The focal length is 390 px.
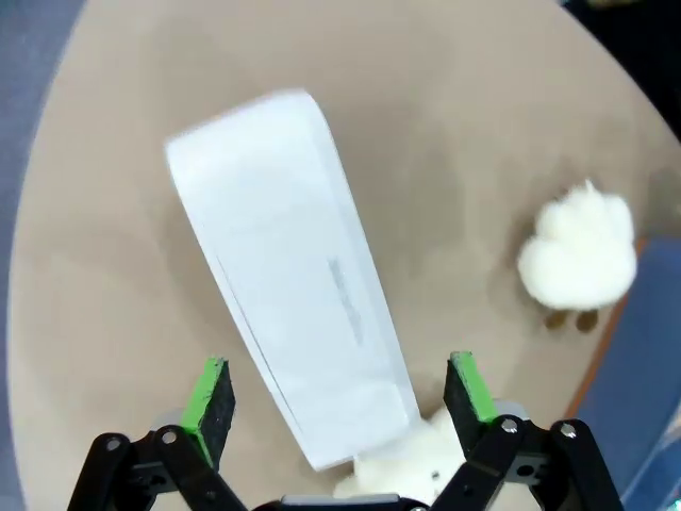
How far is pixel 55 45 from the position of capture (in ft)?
0.431

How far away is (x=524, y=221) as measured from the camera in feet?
0.718

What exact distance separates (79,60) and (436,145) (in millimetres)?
189

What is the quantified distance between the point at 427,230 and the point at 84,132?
0.597 feet

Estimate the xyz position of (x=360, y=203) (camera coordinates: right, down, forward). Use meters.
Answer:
(0.010, -0.029, 0.190)

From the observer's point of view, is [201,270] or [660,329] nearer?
[201,270]

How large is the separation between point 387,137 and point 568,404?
26.5 centimetres

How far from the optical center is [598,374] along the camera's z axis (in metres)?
0.259

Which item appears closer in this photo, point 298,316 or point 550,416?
point 298,316

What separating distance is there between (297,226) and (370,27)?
12.5 centimetres

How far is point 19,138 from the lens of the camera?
13.8 centimetres

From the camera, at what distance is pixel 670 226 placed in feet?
0.883

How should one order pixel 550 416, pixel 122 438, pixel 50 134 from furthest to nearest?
pixel 550 416
pixel 50 134
pixel 122 438

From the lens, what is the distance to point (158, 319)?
0.178 metres

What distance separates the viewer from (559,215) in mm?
193

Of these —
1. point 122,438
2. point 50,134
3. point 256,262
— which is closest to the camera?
point 122,438

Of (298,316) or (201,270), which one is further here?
(201,270)

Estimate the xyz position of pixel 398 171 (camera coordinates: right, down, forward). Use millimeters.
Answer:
(30, -45, 192)

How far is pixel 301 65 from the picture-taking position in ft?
0.550

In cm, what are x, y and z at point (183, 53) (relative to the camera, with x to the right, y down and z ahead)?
(-7.3, -9.7, 15.2)

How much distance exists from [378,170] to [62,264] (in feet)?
0.550

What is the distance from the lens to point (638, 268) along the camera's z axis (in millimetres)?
249

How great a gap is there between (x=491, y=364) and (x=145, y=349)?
21.0 cm
